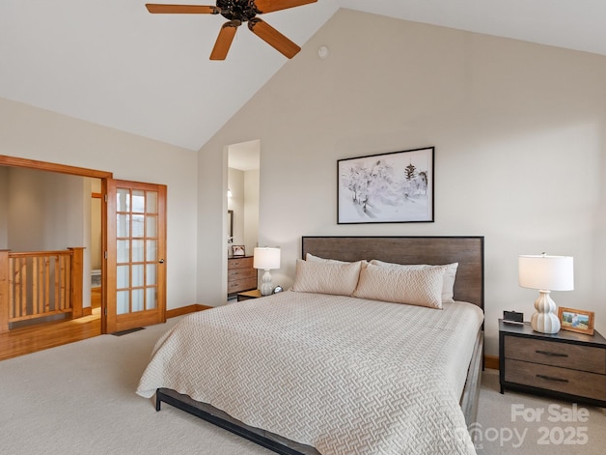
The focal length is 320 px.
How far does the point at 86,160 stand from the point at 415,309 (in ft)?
13.6

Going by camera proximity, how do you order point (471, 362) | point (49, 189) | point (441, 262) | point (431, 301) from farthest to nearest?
1. point (49, 189)
2. point (441, 262)
3. point (431, 301)
4. point (471, 362)

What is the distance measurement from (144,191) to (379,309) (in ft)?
12.2

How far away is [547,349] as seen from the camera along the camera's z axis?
2430 millimetres

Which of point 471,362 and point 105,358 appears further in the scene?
point 105,358

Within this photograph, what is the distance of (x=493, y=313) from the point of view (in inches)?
122

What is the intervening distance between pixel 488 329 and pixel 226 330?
2549 mm

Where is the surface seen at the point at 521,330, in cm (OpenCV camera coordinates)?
(174, 82, 256)

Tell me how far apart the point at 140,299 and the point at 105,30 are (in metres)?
3.33

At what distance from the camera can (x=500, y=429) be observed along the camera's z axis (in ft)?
6.97

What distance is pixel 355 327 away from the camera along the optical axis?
2084mm

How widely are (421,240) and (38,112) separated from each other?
4.42 m

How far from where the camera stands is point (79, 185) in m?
5.39

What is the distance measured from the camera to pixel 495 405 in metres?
2.43

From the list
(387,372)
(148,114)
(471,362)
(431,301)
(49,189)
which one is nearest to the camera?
(387,372)

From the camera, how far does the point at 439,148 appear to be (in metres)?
3.36

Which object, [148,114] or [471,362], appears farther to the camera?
[148,114]

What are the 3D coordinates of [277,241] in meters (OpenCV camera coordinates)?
(-0.36, 0.19, 4.49)

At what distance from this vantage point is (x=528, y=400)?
250 cm

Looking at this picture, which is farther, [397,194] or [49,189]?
[49,189]

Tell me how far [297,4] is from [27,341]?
466cm

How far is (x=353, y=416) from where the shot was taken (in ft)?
4.87

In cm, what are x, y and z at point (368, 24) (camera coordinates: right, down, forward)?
(77, -240, 382)
